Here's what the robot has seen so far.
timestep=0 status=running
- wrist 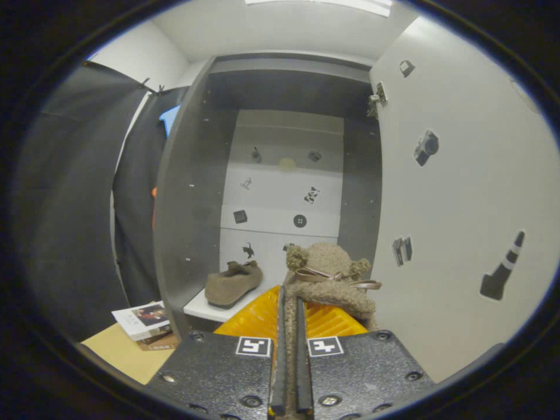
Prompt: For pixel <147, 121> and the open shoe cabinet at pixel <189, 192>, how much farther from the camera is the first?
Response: approximately 38.8 centimeters

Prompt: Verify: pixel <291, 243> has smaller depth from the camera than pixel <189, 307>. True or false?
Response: false

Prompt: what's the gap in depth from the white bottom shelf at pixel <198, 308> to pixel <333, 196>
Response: approximately 21.4 centimeters

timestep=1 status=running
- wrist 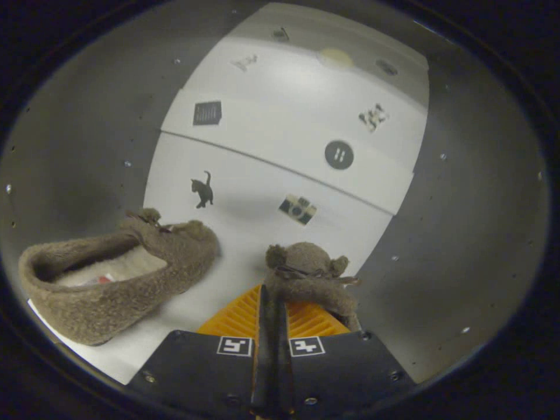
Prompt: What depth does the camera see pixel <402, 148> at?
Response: approximately 19.4 centimeters

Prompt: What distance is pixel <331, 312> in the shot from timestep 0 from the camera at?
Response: approximately 10.2 centimeters

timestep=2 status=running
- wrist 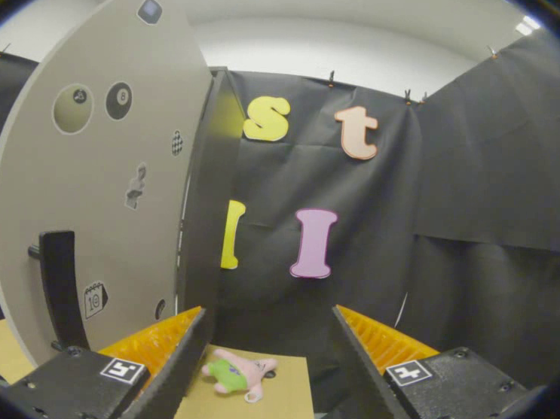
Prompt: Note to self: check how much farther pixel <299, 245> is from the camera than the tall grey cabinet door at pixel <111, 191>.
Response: approximately 67.2 centimeters

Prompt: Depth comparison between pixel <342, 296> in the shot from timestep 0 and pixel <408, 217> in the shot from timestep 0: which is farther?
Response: pixel <408, 217> in the shot from timestep 0

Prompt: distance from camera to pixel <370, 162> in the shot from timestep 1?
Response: approximately 20.2 centimeters

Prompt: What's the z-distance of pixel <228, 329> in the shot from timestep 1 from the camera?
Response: approximately 7.7 centimeters

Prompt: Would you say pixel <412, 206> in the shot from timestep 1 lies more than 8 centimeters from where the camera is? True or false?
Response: true

